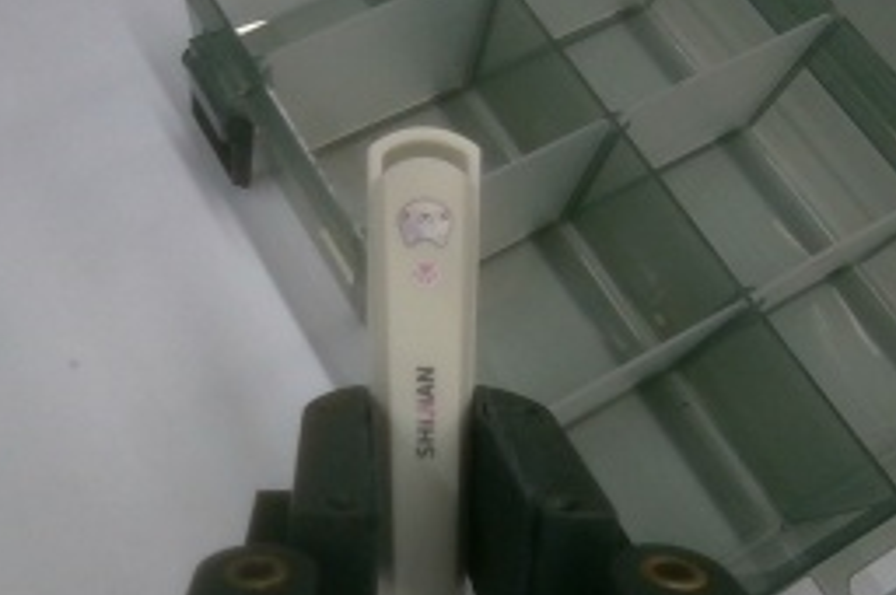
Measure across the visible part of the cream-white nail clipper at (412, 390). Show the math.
True size: about 1.1 cm
Opposite edges: (376, 390), (470, 390)
Apparent size = 470 - 376 = 94 px
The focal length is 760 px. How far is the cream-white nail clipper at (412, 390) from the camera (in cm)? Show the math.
Depth = focal length * true size / apparent size = 760 * 1.1 / 94 = 8.9 cm
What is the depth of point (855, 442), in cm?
14.6
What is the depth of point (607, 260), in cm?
19.3
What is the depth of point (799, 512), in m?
0.172
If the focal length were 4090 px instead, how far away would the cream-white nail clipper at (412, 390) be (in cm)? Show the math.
Depth = focal length * true size / apparent size = 4090 * 1.1 / 94 = 47.9 cm
